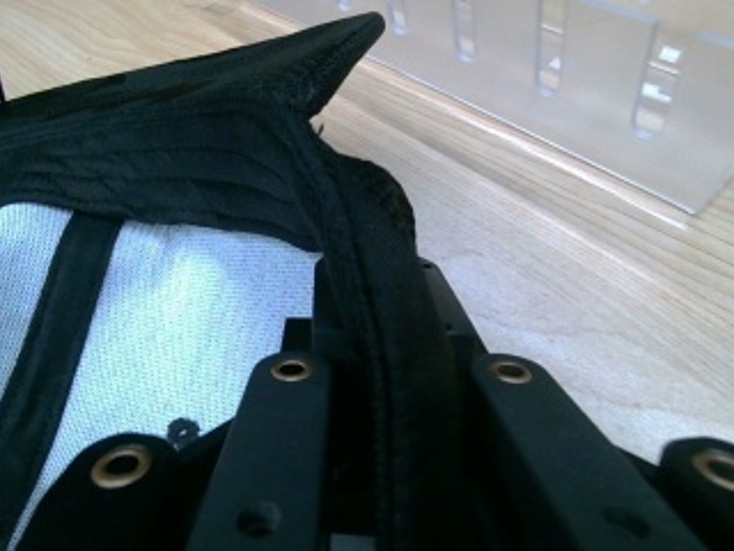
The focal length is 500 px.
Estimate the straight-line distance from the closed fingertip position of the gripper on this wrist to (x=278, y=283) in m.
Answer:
0.081

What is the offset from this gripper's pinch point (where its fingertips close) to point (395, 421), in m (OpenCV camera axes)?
(0.003, 0.013, -0.045)

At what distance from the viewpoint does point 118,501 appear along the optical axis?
0.173 feet

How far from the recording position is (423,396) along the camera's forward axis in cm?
7.1

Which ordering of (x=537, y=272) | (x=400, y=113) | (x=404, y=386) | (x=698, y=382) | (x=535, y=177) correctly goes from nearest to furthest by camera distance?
1. (x=404, y=386)
2. (x=698, y=382)
3. (x=537, y=272)
4. (x=535, y=177)
5. (x=400, y=113)

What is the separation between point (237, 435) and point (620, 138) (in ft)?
0.594

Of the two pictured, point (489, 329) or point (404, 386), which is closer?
point (404, 386)

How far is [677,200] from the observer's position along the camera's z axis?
0.627ft

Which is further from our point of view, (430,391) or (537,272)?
(537,272)

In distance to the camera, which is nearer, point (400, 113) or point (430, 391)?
point (430, 391)

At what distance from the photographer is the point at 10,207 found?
197mm

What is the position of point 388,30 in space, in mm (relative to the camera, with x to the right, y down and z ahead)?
(10, -115, 236)

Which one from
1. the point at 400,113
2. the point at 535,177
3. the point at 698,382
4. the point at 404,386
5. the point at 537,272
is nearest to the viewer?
the point at 404,386

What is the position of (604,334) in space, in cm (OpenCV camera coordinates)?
(8.0, 2.0, 17.5)

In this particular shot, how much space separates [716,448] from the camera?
0.210 ft

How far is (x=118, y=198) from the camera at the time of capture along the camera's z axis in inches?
7.79

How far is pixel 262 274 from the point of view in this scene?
18.9 centimetres

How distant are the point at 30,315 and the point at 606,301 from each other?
217 millimetres

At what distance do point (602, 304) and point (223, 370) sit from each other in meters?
0.136

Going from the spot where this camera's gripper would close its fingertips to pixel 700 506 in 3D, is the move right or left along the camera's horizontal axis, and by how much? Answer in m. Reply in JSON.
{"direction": "right", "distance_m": 0.036}

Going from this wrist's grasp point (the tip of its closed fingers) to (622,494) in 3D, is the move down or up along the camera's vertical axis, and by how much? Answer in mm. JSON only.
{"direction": "down", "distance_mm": 16}

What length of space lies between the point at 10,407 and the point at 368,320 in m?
0.169

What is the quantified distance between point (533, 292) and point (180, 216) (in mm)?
139

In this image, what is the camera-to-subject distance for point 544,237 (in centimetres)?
19.6

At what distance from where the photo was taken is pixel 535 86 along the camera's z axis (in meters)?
0.197

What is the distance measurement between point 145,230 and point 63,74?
0.188 meters

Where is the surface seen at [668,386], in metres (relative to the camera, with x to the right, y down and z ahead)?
(0.095, 0.035, 0.164)
